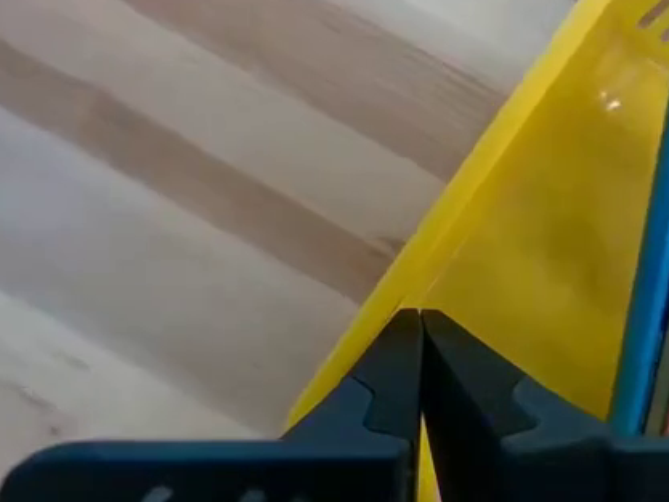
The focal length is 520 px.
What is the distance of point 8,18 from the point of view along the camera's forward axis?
0.513 feet

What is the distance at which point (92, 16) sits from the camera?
0.514 ft

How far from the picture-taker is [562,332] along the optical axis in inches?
5.77

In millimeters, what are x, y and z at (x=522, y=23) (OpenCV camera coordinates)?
(59, -72, 158)

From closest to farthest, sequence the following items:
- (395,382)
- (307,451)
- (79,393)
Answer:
(307,451) < (395,382) < (79,393)

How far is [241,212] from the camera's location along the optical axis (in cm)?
15.2

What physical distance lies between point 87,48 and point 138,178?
4.2cm

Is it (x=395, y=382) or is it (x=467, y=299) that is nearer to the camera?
(x=395, y=382)

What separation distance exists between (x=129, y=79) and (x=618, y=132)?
0.477 ft

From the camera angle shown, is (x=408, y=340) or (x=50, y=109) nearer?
(x=408, y=340)

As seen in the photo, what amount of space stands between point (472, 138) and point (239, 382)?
98 millimetres

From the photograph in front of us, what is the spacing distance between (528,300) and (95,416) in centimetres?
12.5

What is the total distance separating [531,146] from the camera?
14.9 cm

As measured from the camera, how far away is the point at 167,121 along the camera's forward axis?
0.154 m

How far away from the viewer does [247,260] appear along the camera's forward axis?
15.0cm

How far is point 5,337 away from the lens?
5.83 inches

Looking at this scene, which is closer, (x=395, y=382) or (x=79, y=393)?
(x=395, y=382)

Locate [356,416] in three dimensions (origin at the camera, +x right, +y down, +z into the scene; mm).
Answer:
(3, 20, 63)

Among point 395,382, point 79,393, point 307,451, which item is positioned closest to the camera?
point 307,451

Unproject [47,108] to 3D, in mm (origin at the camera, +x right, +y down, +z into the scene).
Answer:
(-82, -41, 154)

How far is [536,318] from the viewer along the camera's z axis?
0.147 metres

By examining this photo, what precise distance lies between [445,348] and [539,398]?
2.0 cm

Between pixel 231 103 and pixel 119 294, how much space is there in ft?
0.207
